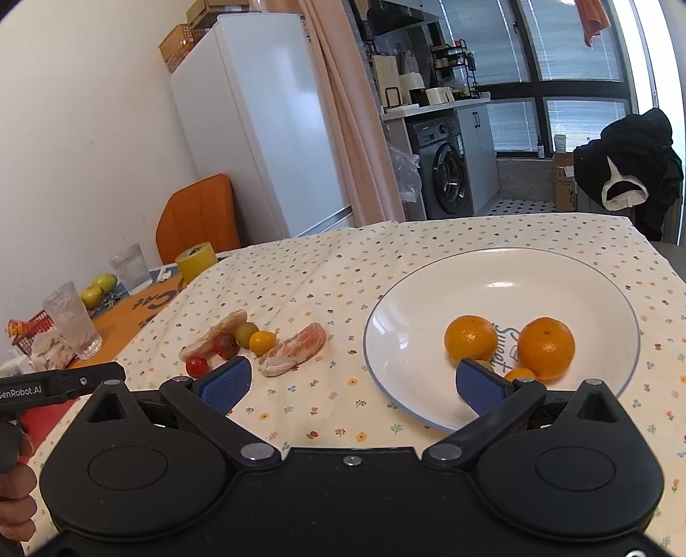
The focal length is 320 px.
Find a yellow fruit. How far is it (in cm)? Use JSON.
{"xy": [263, 341], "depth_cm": 30.1}
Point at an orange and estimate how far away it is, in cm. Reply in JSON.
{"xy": [546, 347], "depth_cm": 17.3}
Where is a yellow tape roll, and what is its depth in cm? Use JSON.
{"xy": [198, 258], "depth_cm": 54.9}
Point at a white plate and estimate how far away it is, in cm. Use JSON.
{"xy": [510, 287], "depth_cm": 26.9}
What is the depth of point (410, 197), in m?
1.52
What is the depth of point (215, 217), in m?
1.08
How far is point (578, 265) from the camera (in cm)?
23.0
